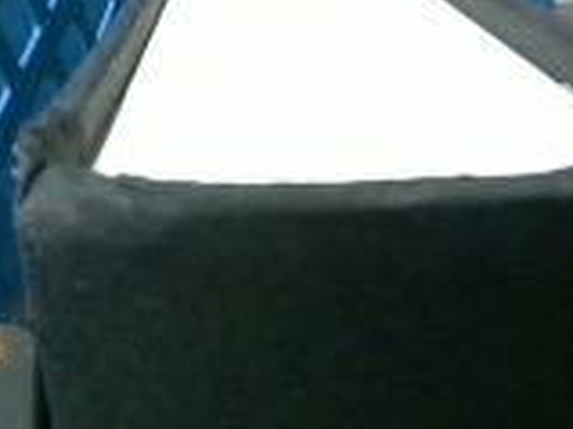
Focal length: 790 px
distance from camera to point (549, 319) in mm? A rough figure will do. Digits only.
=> 53
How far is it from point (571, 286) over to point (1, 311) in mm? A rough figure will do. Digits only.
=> 87
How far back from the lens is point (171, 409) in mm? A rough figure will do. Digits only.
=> 55
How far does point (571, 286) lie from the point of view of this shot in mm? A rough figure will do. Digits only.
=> 52
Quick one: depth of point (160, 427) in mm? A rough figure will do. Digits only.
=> 56
